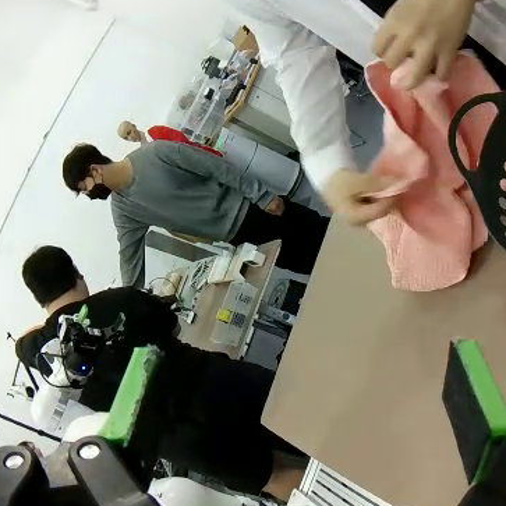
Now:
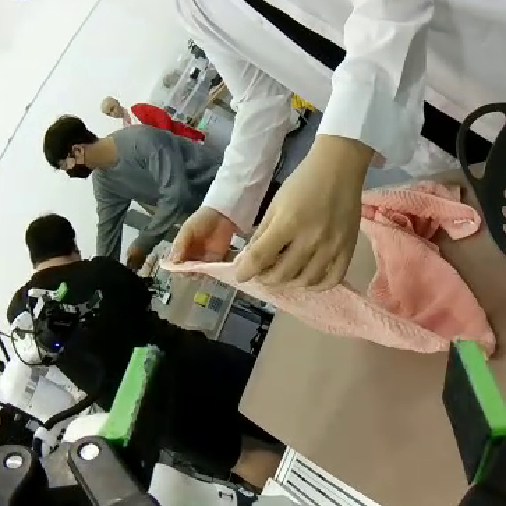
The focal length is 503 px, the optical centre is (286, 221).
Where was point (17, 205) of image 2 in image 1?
[38, 231]
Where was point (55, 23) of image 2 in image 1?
[67, 50]
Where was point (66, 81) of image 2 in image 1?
[82, 107]
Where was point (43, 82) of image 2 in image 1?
[60, 110]
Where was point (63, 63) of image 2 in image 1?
[78, 90]
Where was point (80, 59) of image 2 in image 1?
[94, 85]
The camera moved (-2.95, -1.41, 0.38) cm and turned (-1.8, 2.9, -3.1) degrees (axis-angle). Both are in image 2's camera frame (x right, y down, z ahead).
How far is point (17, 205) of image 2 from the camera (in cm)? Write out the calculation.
In image 1: (38, 231)
Lens distortion: too large to triangulate
Depth ≈ 416.0 cm
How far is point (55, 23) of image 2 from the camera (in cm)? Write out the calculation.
In image 1: (67, 50)
Lens distortion: too large to triangulate
Depth ≈ 431.0 cm
